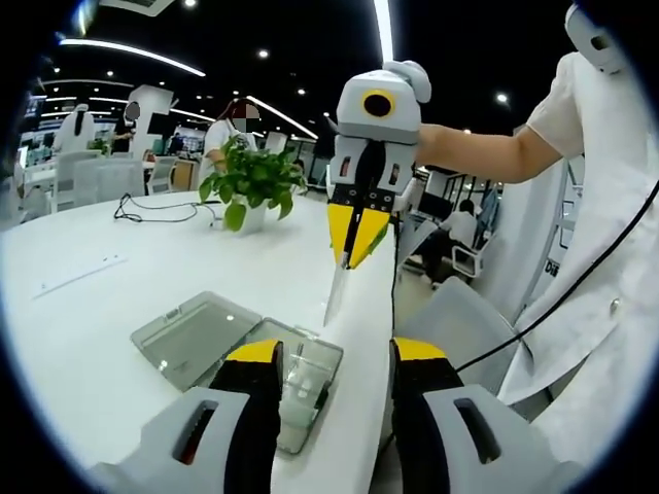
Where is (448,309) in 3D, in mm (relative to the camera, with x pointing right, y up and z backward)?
(179, -100, -296)

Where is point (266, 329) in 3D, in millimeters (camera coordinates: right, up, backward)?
(-92, -113, -266)

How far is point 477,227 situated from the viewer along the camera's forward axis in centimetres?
229.3

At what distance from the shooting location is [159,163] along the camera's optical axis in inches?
70.42

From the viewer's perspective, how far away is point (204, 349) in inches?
8.00

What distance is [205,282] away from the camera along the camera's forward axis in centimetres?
36.3

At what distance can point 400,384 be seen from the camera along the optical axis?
68 mm

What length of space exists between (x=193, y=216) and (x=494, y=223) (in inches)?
117.40

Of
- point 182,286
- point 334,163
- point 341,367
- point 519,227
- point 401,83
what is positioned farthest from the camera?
point 519,227

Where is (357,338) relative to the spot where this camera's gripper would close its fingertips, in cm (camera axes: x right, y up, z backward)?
(3.7, -10.0, -23.1)

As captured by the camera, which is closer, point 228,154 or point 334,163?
point 334,163

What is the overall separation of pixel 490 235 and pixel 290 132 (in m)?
5.240

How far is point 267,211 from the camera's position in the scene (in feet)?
3.403

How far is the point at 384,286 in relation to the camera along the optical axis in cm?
57.4

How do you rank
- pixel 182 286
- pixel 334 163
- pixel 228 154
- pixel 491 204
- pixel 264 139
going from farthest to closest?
pixel 264 139 > pixel 491 204 > pixel 228 154 > pixel 182 286 > pixel 334 163

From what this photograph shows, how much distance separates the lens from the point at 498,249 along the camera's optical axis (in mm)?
1970

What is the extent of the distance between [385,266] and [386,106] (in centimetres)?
63.1

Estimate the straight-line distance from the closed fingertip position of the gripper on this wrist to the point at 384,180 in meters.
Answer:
0.130

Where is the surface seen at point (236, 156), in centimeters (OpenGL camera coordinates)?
(-31.1, 28.2, -59.7)

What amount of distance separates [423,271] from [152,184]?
373.3 cm

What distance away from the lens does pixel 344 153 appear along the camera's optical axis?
18.8cm

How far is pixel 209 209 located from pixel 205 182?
0.965 ft

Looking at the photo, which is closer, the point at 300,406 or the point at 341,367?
the point at 300,406

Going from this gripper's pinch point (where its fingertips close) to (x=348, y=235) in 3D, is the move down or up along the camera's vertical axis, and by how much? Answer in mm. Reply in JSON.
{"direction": "up", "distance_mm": 66}

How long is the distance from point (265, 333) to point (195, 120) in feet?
18.939

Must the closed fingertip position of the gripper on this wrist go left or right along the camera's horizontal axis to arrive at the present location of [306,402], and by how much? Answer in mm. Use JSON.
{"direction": "left", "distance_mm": 36}

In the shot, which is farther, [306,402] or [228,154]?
[228,154]
